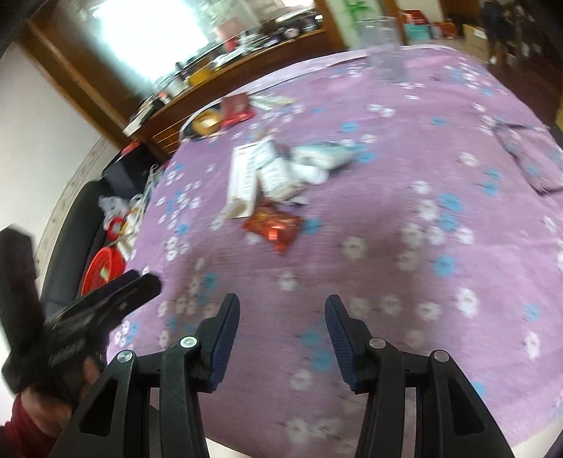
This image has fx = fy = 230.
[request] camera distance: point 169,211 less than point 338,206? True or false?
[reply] false
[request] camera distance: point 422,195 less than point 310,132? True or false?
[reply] true
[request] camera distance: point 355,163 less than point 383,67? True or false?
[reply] true
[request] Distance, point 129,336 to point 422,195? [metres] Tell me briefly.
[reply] The distance of point 129,336 from point 422,195 is about 0.498 m.
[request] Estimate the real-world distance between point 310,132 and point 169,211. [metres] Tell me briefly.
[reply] A straight line from point 310,132 to point 169,211 would be 0.320 m long.
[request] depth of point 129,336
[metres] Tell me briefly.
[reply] The distance between the lens and point 129,336 is 0.300 m.
